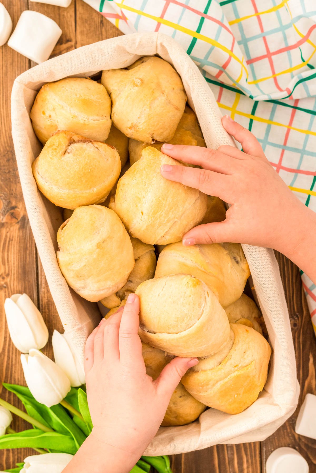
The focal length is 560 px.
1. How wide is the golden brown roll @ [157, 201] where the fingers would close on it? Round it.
0.07 m.
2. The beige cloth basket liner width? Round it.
0.18 m.
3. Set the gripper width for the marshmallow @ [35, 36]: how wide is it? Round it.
0.04 m.
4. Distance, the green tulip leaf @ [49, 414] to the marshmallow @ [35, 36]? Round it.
0.34 m.
